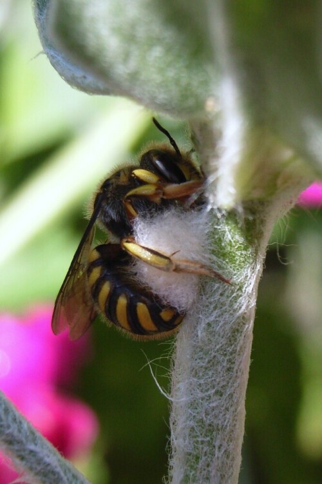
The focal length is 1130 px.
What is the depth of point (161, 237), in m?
0.056
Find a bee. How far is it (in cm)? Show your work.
Pixel: (119, 251)
Endpoints: (76, 338), (173, 139)
Size in the image = √((173 − 76)² + (338 − 139)²) = 221 px
Physical size ≈ 1.2 cm
Depth = focal length × physical size / size in the image = 1130 × 1.2 / 221 = 6.1 cm
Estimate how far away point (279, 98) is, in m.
0.045
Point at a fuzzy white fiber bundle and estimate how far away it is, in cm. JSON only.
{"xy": [175, 245], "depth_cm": 5.4}
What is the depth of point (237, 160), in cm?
4.8
